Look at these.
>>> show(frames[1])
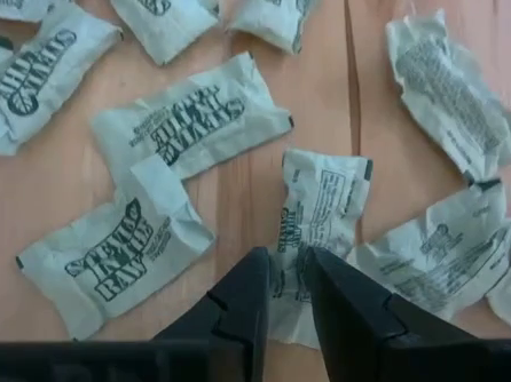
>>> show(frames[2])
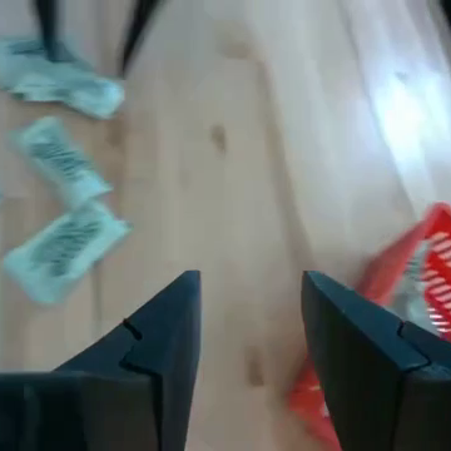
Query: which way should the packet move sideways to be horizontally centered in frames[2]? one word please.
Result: right
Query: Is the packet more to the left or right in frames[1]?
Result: left
